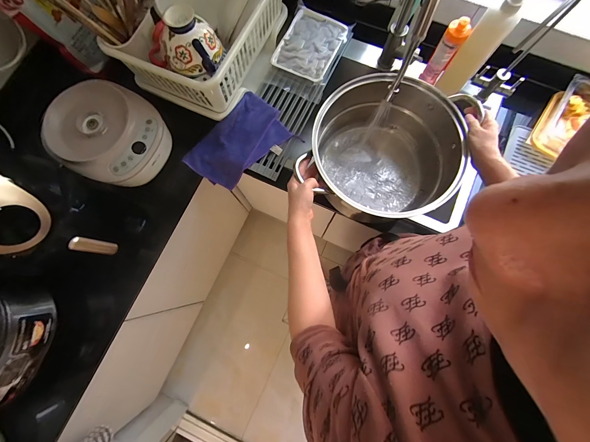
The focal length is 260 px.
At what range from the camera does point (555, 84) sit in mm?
725

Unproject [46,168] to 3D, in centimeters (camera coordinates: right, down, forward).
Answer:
(-53.4, -11.4, 56.8)

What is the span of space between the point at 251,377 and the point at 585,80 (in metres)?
1.584

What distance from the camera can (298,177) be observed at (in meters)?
0.534

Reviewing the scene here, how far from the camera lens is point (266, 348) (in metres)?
1.310

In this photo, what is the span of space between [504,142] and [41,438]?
56.61 inches

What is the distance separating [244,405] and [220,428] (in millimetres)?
146

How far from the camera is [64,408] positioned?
71.9 centimetres

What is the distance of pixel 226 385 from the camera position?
1.272 meters

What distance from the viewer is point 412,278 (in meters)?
0.279

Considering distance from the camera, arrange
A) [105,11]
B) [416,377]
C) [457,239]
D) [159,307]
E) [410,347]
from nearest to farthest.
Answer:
[416,377], [410,347], [457,239], [105,11], [159,307]

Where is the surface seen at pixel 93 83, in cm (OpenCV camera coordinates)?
(-48.4, -33.0, 63.6)

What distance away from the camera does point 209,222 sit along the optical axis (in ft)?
4.281

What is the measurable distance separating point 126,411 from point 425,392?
1439mm

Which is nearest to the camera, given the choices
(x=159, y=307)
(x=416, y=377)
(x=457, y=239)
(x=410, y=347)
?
(x=416, y=377)

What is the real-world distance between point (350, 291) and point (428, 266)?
0.603 feet

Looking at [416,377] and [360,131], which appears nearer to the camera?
[416,377]

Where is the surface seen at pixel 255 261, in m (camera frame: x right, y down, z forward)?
(-0.205, 0.211, 1.384)

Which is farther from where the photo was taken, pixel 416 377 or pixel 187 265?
pixel 187 265

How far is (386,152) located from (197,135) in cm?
52.0

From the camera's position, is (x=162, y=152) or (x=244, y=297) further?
(x=244, y=297)

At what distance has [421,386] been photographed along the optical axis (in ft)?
0.612

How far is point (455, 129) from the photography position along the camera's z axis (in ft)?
1.830
